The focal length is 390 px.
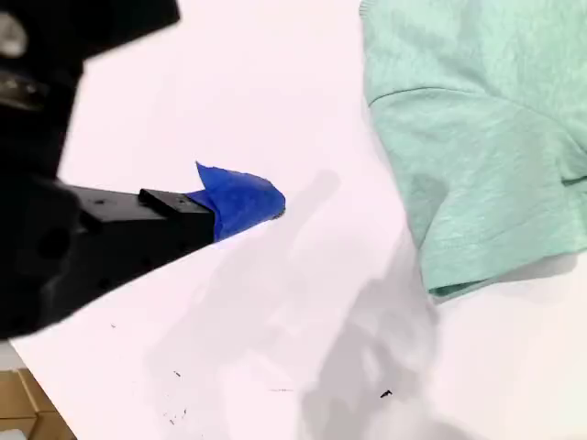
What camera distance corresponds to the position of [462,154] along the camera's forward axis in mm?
135

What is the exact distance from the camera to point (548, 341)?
0.372 feet

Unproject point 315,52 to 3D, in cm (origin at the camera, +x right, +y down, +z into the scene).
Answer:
(0.0, -8.7, 19.8)

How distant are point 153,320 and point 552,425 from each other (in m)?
0.22

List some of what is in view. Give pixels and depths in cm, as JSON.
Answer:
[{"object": "sleeve", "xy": [478, 137], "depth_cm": 13.2}]

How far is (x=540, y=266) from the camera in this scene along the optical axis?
0.12 metres

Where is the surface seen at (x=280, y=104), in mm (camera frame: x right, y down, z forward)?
(-18, -62, 209)

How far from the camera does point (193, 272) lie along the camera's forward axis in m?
0.23

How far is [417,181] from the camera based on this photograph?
14.6 centimetres

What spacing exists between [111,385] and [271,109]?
0.759 feet

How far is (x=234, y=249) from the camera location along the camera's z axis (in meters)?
0.21

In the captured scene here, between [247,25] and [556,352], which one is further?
[247,25]

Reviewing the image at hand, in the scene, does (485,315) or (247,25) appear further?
(247,25)

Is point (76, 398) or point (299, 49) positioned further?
point (76, 398)

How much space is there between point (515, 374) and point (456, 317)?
2.3cm

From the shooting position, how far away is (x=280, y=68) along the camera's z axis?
21.3cm

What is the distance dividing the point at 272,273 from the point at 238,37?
159mm

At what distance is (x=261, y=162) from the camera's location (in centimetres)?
21.2
